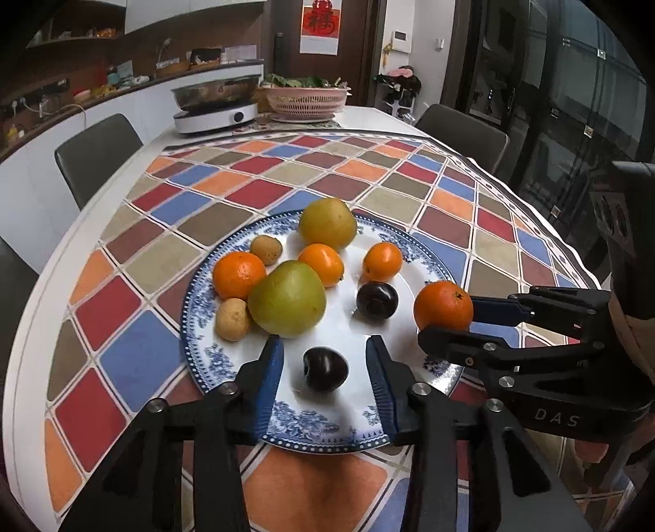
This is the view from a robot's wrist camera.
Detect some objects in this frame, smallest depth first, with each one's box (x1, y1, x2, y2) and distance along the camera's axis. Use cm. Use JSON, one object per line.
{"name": "blue and white plate", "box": [181, 211, 462, 454], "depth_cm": 12.5}
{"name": "green pear", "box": [247, 260, 326, 338], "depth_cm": 14.0}
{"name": "green pear", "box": [298, 198, 357, 251], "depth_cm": 19.7}
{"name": "metal pan", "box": [172, 74, 260, 112], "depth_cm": 45.2}
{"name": "white induction cooker", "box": [174, 101, 258, 134], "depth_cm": 47.9}
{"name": "pink plastic basket", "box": [266, 87, 349, 119], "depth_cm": 51.1}
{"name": "dark gray chair", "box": [416, 104, 509, 174], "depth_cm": 57.4}

